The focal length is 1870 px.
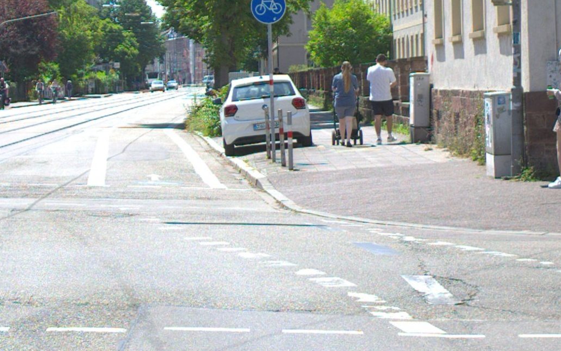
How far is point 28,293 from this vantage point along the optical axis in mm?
12916

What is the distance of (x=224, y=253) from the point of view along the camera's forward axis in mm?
16145

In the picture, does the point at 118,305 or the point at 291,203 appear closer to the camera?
the point at 118,305

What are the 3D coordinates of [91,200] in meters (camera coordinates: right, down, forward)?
(-2.35, 0.31, 23.17)

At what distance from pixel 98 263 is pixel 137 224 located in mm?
4445

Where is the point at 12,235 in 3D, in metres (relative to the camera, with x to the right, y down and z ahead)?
(-2.60, 0.57, 18.08)

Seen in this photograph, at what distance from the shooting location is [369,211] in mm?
21858

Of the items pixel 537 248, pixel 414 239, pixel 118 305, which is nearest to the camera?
pixel 118 305

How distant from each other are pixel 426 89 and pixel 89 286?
28.6 meters

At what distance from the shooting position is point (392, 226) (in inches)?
782

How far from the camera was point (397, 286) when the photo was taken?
44.6 feet

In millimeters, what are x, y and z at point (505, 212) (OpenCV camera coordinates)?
(2493, 400, 20863)

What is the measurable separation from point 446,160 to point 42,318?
17.7 m

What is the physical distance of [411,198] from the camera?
22842mm

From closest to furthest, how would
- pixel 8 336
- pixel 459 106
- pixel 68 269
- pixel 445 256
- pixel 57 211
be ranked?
pixel 8 336 < pixel 68 269 < pixel 445 256 < pixel 57 211 < pixel 459 106

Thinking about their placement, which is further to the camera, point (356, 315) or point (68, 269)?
point (68, 269)

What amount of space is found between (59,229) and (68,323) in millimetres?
7248

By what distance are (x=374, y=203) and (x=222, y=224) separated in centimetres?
360

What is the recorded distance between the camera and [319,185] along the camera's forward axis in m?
26.3

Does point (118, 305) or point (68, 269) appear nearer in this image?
point (118, 305)

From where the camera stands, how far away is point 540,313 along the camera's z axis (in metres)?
12.5

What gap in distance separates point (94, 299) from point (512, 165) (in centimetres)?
1219

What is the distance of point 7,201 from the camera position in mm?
22720
